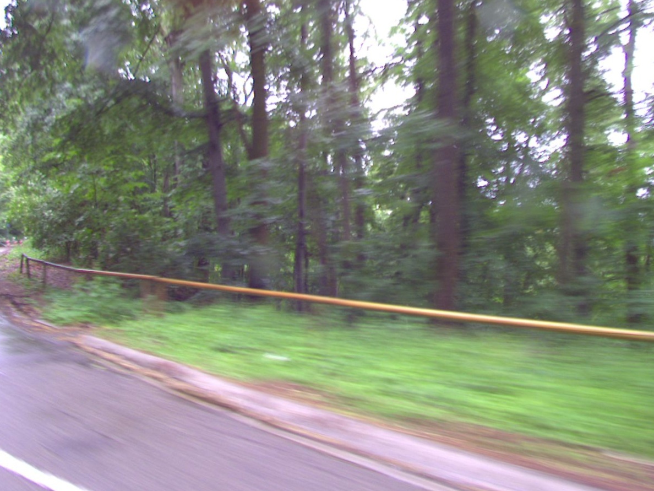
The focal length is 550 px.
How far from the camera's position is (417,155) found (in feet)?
73.1

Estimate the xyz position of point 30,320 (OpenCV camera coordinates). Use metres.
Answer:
(-5.86, 1.45, 10.87)

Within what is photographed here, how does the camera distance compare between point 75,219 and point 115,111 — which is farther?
point 75,219

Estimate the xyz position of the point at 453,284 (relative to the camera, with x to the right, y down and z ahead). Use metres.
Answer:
(3.15, 0.94, 13.65)

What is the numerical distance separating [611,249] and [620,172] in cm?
1030

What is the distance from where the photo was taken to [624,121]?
74.7 ft

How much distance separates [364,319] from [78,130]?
14.0m

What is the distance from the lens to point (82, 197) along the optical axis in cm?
2814

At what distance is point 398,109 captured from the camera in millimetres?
10815

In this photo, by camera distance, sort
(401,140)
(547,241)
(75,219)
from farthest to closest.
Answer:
(75,219), (547,241), (401,140)

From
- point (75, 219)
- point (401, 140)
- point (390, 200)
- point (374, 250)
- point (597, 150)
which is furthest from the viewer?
point (75, 219)

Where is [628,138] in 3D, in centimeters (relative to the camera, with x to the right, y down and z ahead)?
(1552, -535, 2825)

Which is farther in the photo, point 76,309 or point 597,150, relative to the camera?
point 597,150

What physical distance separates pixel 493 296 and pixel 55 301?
12.4 m

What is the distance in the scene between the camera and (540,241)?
17442 millimetres

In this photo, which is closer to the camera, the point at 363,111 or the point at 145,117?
the point at 363,111

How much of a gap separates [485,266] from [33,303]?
12.7 meters

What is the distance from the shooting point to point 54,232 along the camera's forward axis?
27.7 meters

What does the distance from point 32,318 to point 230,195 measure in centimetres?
1449

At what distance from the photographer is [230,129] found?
22.8m

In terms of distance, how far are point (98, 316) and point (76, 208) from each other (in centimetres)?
2135

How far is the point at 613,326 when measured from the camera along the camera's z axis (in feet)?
33.6

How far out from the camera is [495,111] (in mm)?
21450
